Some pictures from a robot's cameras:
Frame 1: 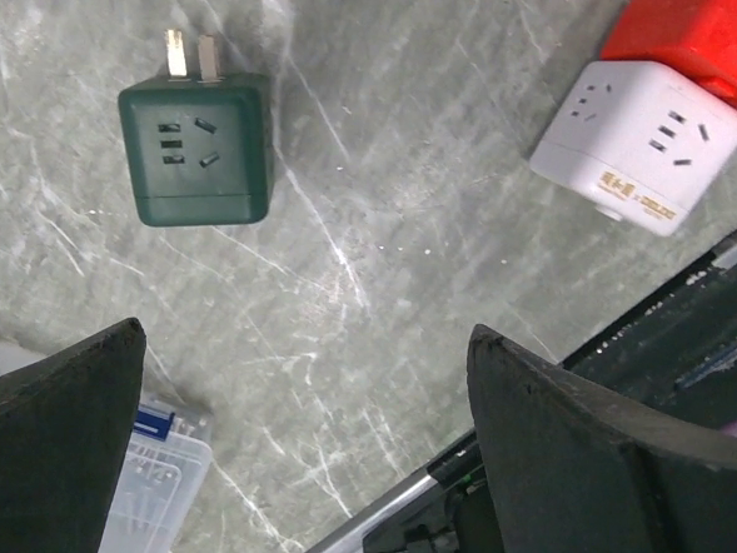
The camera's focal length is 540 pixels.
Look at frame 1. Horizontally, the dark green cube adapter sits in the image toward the left.
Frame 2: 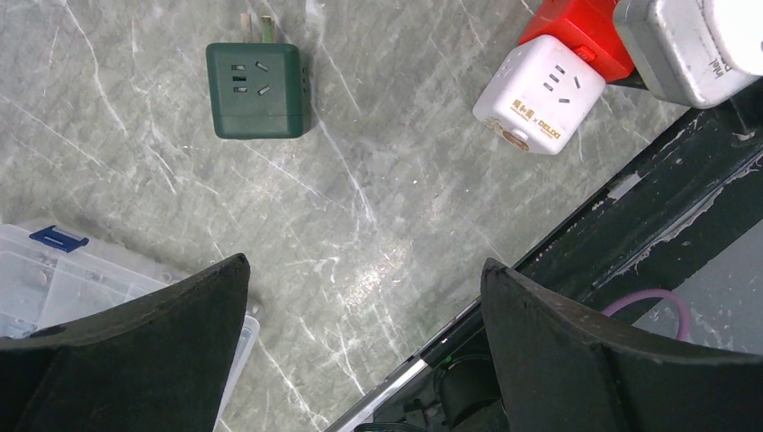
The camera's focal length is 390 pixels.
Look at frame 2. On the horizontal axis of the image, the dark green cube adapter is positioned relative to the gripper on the left.
